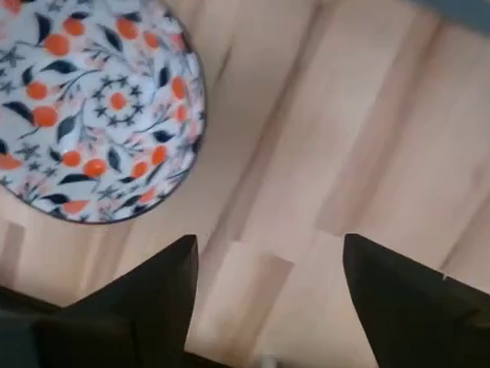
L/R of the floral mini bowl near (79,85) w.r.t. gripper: left
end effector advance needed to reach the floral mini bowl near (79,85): 105 millimeters
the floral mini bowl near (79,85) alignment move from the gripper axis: left by 104 millimeters and up by 47 millimeters
